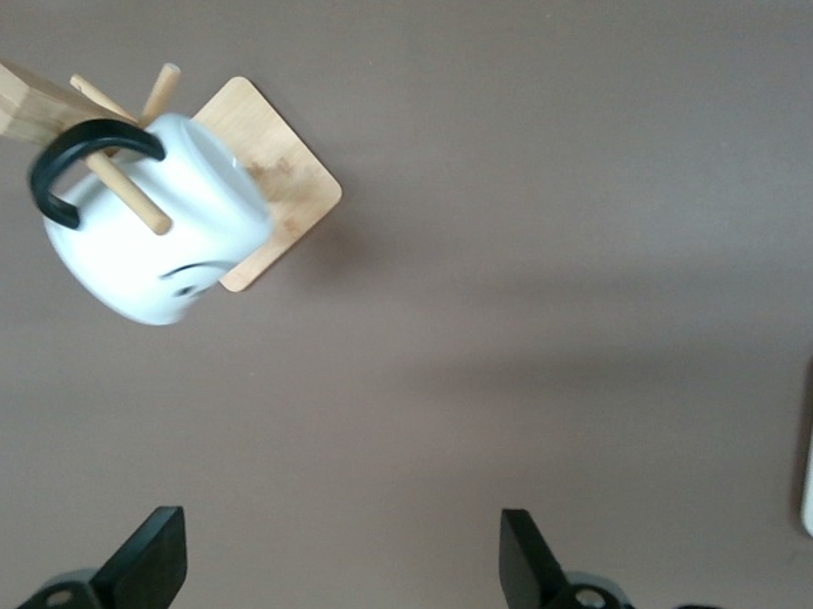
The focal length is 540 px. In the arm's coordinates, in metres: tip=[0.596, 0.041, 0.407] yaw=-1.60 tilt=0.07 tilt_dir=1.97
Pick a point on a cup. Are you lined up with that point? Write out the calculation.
Cup: at (147, 275)
Spot straight below the gripper: (394, 347)
Error right in the image ≈ -0.118 m
Error up in the image ≈ 0.082 m
Image right, in the arm's axes = (cos(yaw), sin(yaw)) = (cos(-1.60), sin(-1.60)) = (-0.029, -1.000)
Image up, in the arm's axes = (-sin(yaw), cos(yaw)) = (1.000, -0.029)
Move = error right * image right + error up * image up = -0.118 * (-0.029, -1.000) + 0.082 * (1.000, -0.029) = (0.085, 0.116) m
Target = tip + move = (0.596, 0.041) + (0.085, 0.116) = (0.681, 0.157) m
Length of the move = sqrt(0.085^2 + 0.116^2) = 0.144 m
Lined up (within 0.02 m)? 0.144 >= 0.02, so no
